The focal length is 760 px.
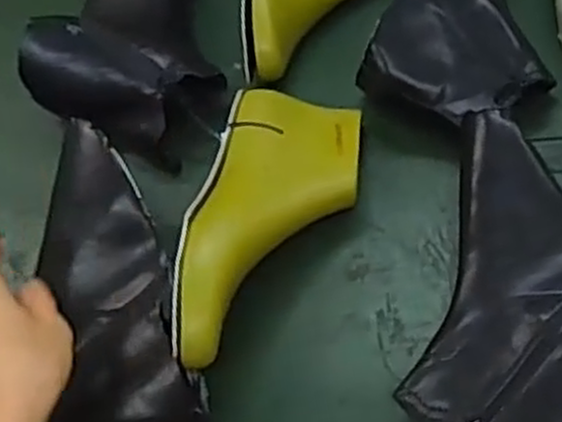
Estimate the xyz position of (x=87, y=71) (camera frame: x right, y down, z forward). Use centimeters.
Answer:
(-16.4, -12.4, 71.3)

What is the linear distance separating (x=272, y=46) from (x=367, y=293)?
24.6cm

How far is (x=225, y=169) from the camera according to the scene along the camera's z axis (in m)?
0.60

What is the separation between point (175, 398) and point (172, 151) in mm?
247

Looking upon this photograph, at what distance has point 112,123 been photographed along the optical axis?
28.64 inches

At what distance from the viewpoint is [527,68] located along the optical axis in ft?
2.03

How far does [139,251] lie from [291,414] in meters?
0.17

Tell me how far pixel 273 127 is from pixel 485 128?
6.82 inches

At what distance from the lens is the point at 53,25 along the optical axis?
71.3 centimetres

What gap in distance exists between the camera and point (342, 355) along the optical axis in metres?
0.56

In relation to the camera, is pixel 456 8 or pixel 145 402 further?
pixel 456 8

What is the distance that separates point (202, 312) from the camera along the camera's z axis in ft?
1.76

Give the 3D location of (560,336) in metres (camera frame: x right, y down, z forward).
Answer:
(0.184, 0.083, 0.477)

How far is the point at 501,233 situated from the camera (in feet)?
1.76

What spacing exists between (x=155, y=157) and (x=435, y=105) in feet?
0.83

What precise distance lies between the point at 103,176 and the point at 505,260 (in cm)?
32.3

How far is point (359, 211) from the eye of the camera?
631 mm

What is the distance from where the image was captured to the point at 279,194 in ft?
1.92

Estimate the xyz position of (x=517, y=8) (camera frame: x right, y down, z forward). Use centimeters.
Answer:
(23.7, -20.4, 72.7)
